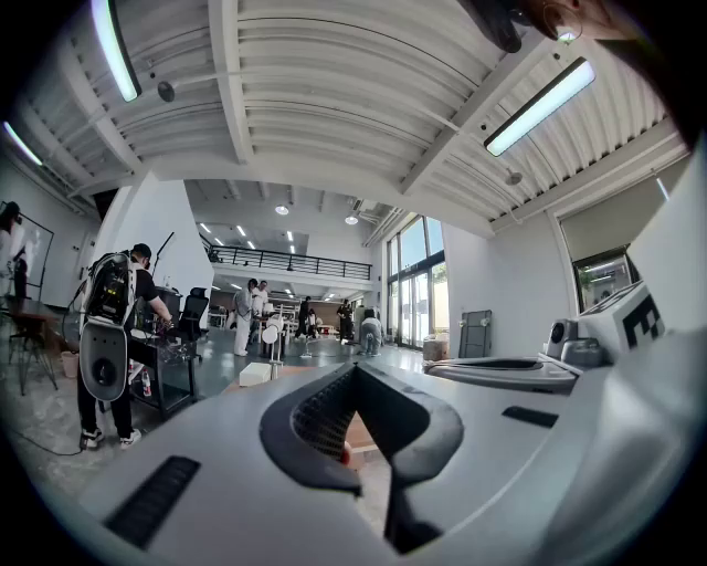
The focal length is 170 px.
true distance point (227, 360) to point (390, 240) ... 701 centimeters
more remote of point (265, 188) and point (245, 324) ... point (265, 188)
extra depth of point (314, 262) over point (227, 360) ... 498 centimeters
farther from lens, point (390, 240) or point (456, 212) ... point (390, 240)
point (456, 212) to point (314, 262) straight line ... 613 centimeters
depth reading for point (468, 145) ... 125 centimeters
